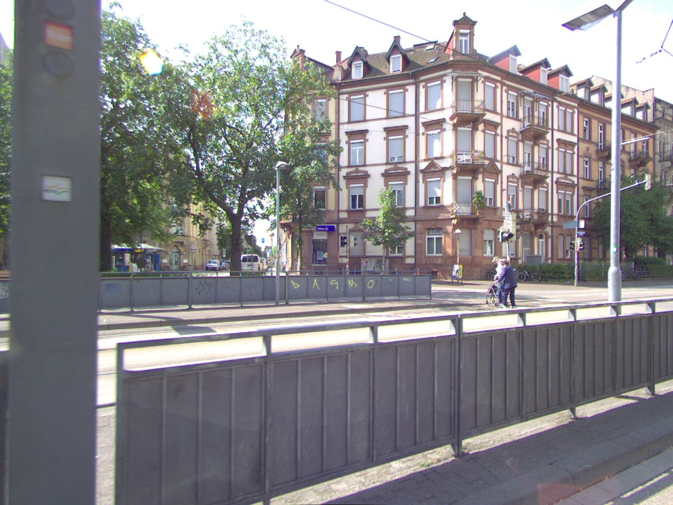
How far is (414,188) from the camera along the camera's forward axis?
108 ft

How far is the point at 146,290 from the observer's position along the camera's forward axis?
10.8m

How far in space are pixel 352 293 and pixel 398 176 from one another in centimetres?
2139

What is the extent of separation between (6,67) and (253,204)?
19030mm

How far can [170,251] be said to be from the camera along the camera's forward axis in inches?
2567

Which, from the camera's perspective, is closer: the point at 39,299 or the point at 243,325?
the point at 243,325

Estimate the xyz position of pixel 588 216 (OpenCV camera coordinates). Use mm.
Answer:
(24177, -3324, 39539)

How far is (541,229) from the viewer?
3623 centimetres

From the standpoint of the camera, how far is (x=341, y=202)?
35.3m

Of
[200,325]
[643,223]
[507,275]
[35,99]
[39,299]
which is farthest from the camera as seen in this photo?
[643,223]

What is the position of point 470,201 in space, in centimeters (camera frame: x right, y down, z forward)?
(1009, -363, 3096)

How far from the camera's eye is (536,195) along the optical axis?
35.6 meters

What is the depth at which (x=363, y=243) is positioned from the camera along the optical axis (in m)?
34.5

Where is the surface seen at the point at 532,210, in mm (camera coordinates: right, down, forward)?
(16845, -3443, 35361)

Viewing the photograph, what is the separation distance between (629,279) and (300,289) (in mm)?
28971

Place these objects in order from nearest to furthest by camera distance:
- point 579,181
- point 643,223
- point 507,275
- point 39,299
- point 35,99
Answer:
1. point 35,99
2. point 39,299
3. point 507,275
4. point 643,223
5. point 579,181

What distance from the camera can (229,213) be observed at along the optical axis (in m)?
21.6

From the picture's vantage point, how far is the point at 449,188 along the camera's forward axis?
103ft

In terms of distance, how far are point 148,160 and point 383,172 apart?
19.1 metres

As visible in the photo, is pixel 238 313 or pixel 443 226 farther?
pixel 443 226

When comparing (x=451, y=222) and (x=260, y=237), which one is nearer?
(x=451, y=222)

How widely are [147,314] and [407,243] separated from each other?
84.9 ft

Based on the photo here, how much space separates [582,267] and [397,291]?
23906 mm
